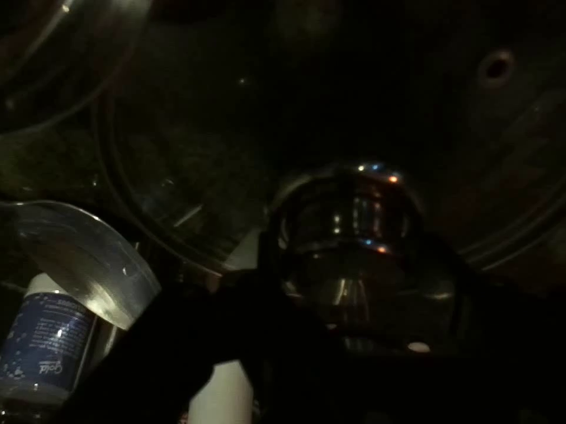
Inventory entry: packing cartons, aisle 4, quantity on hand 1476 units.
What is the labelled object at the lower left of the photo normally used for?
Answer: It is normally used to hold and store a product.
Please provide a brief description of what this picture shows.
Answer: The picture shows a dimly lit, close-up scene with dark gripper parts in the foreground, shiny curved and transparent surfaces, and a white container with a blue label at the lower left.
Is the surface at column 558, row 284 nearer the camera than the point at column 86, row 252 is? Return a boolean.
Answer: false
i need the depth for the blue-labelled bottle at column 42, row 341
Answer: 22.7 cm
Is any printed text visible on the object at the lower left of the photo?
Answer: Yes, there is.
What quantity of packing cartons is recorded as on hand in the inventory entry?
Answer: 1476 units
